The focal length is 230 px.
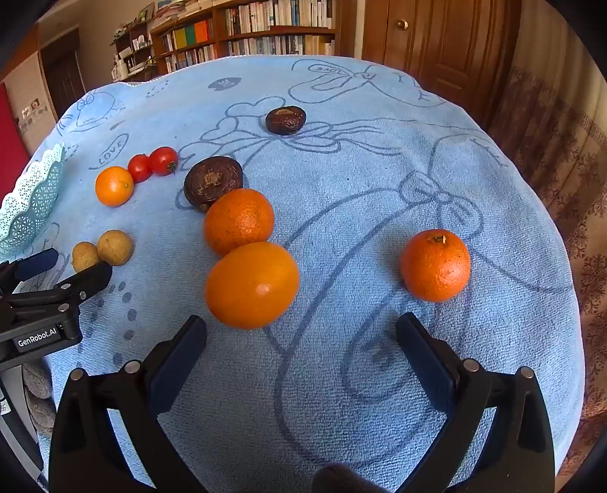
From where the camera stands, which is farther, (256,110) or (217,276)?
(256,110)

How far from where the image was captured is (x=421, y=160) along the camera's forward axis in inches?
7.00

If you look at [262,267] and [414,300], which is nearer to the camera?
[262,267]

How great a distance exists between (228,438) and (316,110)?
0.299 meters

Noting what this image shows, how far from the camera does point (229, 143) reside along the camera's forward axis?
0.202 metres

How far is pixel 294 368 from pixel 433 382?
60 millimetres

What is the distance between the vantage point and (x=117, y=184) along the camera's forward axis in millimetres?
146

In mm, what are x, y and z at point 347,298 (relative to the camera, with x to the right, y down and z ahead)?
(23, 25, 116)

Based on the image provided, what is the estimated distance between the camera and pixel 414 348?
8.5 cm

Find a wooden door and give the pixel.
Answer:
[436, 45]

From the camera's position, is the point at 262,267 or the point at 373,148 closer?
the point at 262,267

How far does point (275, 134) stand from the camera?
0.685 feet

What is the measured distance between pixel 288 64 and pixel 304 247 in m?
0.448

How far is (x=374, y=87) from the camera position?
29.1 centimetres

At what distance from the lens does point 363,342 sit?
102 millimetres

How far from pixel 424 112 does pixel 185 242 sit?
32.2 centimetres

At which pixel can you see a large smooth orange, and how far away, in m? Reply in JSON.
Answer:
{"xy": [252, 284], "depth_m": 0.090}

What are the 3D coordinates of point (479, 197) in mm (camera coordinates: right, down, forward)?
(140, -41, 142)

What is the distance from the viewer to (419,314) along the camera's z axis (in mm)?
109
